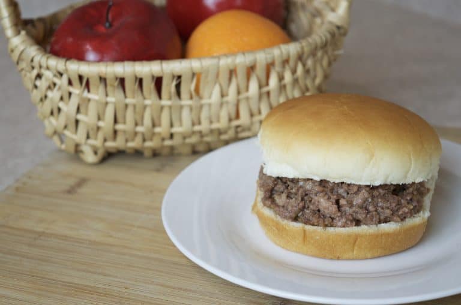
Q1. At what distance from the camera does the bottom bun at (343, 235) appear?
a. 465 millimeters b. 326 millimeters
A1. a

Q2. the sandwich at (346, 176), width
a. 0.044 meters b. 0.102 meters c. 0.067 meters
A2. b

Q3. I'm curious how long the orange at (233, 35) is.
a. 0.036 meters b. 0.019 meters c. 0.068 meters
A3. c

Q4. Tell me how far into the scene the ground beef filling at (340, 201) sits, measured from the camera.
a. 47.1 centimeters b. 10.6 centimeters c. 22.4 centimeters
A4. a

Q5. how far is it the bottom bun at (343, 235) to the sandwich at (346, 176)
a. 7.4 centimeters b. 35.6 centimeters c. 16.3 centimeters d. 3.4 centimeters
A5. d

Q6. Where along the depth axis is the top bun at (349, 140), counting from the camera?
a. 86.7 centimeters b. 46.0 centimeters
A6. b

